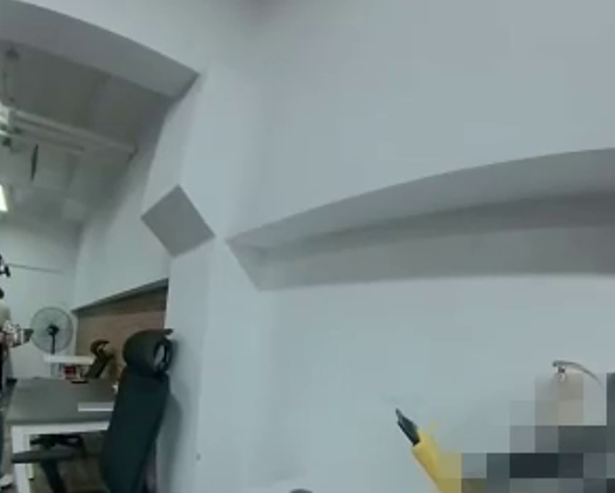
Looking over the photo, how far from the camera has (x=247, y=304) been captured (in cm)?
109.6

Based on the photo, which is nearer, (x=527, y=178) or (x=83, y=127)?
(x=527, y=178)

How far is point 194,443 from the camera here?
0.870 metres

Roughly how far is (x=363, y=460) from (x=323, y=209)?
63.3 cm

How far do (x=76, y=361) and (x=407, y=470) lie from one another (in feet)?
13.077

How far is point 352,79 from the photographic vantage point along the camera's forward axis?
33.79 inches

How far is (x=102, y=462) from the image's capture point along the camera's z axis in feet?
3.216

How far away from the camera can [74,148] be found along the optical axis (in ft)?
9.445

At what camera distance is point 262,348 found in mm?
1040

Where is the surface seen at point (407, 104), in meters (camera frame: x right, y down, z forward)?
(0.208, -0.317, 0.693)

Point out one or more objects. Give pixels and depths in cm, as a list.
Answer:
- knife (430,454): 14.7 cm

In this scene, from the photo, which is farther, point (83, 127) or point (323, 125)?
point (83, 127)

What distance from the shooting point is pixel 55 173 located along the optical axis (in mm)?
3881

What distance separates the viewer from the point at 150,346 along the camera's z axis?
1.043 meters

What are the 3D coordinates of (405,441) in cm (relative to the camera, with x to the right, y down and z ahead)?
(22.3, 42.6, 59.5)

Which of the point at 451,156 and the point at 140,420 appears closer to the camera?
the point at 451,156

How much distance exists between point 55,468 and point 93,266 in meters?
3.207

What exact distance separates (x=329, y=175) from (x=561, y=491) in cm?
75.7
